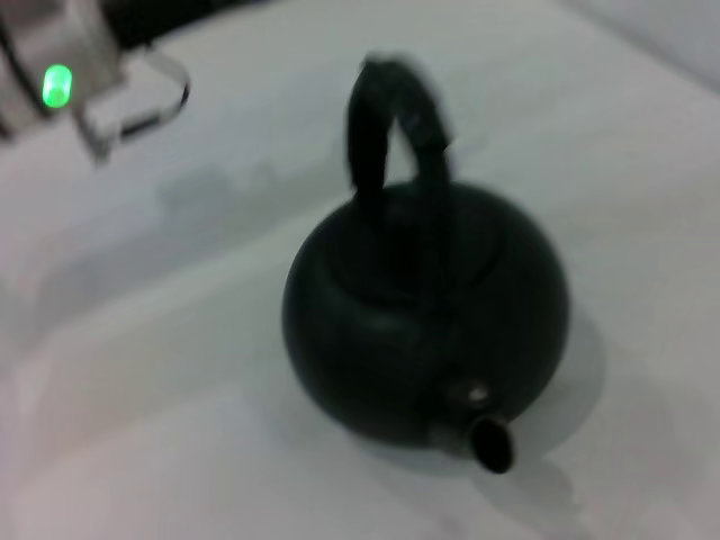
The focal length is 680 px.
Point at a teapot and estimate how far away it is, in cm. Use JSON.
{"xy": [423, 336], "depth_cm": 25.2}
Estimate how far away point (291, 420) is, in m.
0.324
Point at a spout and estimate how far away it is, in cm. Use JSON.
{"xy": [484, 440], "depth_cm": 23.2}
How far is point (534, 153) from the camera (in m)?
0.430
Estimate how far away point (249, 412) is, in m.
0.332
